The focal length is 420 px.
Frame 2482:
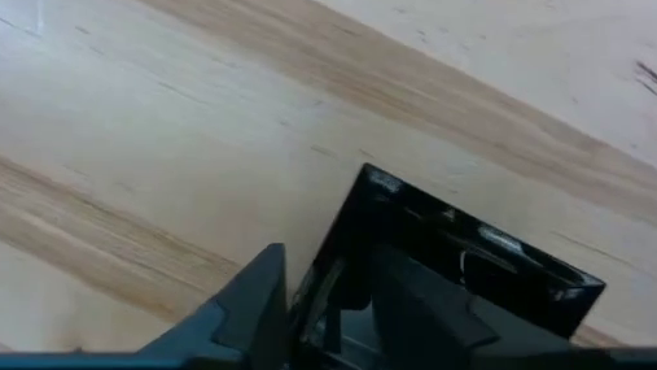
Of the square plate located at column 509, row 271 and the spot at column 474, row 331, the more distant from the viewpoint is the square plate located at column 509, row 271.
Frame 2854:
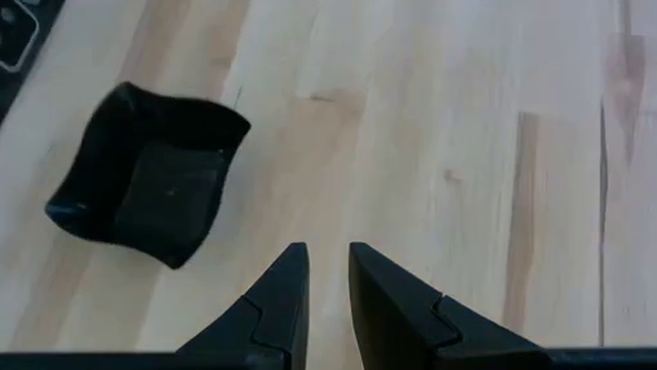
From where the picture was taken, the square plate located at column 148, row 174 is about 23.4 cm away.
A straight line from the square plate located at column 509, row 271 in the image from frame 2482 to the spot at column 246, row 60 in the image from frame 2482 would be 8.4 cm long.
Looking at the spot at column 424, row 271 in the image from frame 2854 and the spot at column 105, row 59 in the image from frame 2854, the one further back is the spot at column 105, row 59 in the image from frame 2854.
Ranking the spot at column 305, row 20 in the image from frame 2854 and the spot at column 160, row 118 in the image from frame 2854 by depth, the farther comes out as the spot at column 305, row 20 in the image from frame 2854.
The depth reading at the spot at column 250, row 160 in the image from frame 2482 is 11.1 cm.
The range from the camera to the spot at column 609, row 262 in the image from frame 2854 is 21.8 cm.
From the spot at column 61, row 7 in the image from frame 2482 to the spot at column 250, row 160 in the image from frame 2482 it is 6.5 cm.
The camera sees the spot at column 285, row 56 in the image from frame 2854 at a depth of 27.0 cm.
